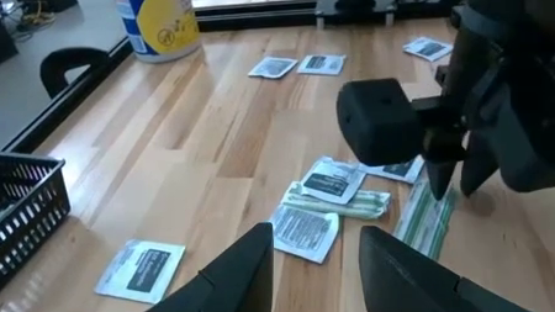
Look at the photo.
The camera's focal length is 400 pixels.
Operator: Estimate how far from the lens the point at (78, 276) is. Report lengths in metres.
Robot: 0.320
Operator: So how far away from us is the point at (476, 53) in this picture? Report lengths in metres.
Robot: 0.223
Operator: Need the farther of the point at (380, 259) and the point at (15, 0) from the camera.
Robot: point at (15, 0)
